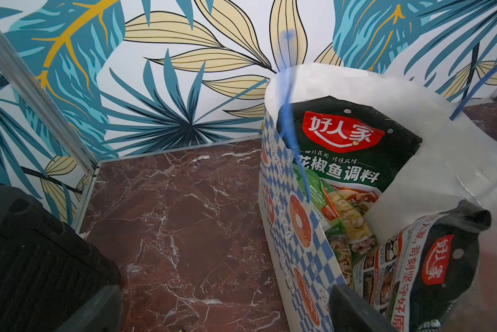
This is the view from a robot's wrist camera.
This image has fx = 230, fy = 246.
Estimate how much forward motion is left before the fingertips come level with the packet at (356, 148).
around 9.6in

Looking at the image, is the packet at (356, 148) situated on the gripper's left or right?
right

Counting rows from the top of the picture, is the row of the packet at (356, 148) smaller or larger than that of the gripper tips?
smaller

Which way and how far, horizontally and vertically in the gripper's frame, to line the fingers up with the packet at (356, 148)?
right: 7.6in / down: 1.6in

